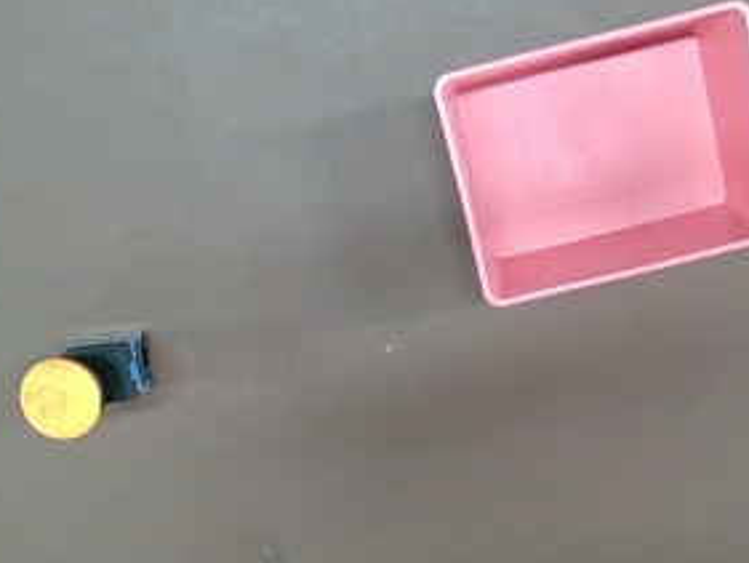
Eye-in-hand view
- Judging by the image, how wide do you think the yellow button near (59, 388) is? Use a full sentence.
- Width-wise, the yellow button near (59, 388) comes in at 0.040 metres.
